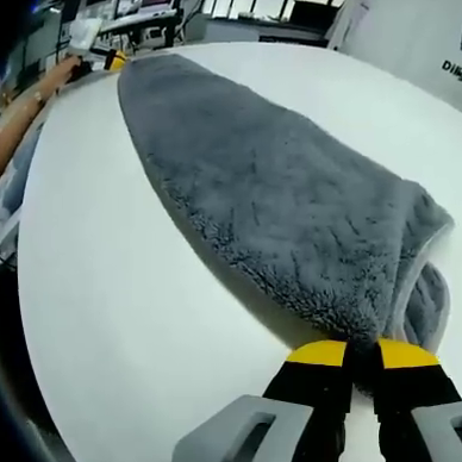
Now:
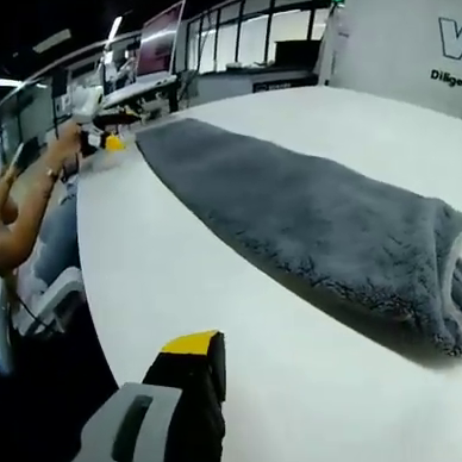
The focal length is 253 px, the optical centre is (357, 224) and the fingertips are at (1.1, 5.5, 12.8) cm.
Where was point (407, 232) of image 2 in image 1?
[370, 220]
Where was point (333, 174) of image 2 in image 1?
[303, 132]
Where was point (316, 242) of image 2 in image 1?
[250, 205]
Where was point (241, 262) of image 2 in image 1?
[165, 219]
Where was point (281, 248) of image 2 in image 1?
[203, 206]
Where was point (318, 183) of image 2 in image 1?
[280, 139]
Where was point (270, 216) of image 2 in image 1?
[209, 165]
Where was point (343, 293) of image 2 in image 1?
[263, 288]
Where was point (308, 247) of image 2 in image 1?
[238, 210]
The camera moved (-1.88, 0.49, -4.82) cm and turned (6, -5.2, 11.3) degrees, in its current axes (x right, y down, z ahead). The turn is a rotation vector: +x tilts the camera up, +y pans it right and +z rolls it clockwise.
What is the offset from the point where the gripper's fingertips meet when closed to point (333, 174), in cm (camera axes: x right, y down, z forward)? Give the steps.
In image 1: (303, 132)
Lens distortion: too large to triangulate
Estimated depth ≈ 31.4 cm
Right of the camera = (x - centre x) · depth / focal length = (333 - 357) · 31.4 / 253 = -3.0 cm
Down from the camera = (y - centre y) · depth / focal length = (174 - 224) · 31.4 / 253 = -6.2 cm
From the fingertips = (right, down, depth) - fingertips = (-3.0, -6.2, 31.4) - (1.1, 5.5, 12.8) = (-4.1, -11.7, 18.6) cm
Between the fingers? no
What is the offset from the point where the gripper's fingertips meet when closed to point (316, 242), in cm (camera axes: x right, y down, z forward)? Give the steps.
In image 1: (250, 205)
Lens distortion: too large to triangulate
Estimated depth ≈ 20.5 cm
Right of the camera = (x - centre x) · depth / focal length = (316 - 357) · 20.5 / 253 = -3.3 cm
Down from the camera = (y - centre y) · depth / focal length = (242 - 224) · 20.5 / 253 = 1.5 cm
From the fingertips = (right, down, depth) - fingertips = (-3.3, 1.5, 20.5) - (1.1, 5.5, 12.8) = (-4.4, -4.0, 7.7) cm
Between the fingers? no
